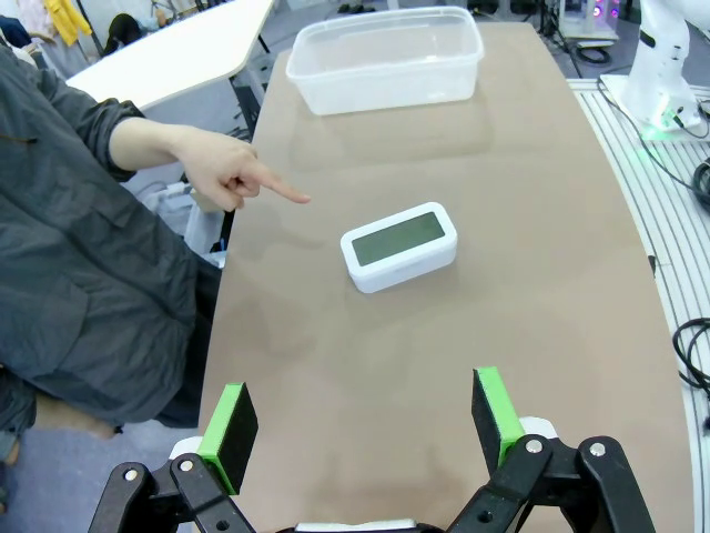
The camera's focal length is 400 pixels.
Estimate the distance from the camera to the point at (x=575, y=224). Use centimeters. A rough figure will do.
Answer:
49 cm.
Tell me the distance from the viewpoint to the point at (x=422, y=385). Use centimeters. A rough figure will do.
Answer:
44 cm.
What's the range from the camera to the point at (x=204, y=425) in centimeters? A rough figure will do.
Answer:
46 cm.
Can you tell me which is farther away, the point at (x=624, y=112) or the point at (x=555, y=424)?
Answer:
The point at (x=624, y=112).
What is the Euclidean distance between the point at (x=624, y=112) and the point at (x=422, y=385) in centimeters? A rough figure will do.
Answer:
78 cm.
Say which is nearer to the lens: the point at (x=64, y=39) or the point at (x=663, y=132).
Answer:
The point at (x=663, y=132).
